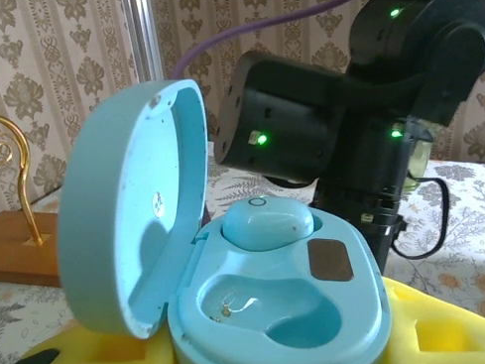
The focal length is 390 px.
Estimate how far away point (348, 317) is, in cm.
6.2
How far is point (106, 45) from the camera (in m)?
0.751
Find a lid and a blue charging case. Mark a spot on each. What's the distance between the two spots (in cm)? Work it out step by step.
Lid: pixel (134, 190), depth ≈ 7.3 cm
Blue charging case: pixel (270, 295), depth ≈ 7.0 cm
Difference in the image plane ≈ 3.2 cm
Depth difference = 7.3 − 7.0 = 0.3 cm
Straight-line distance = √(difference in the image plane² + depth difference²) = √(3.2² + 0.3²) = 3.2 cm
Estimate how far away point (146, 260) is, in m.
0.076
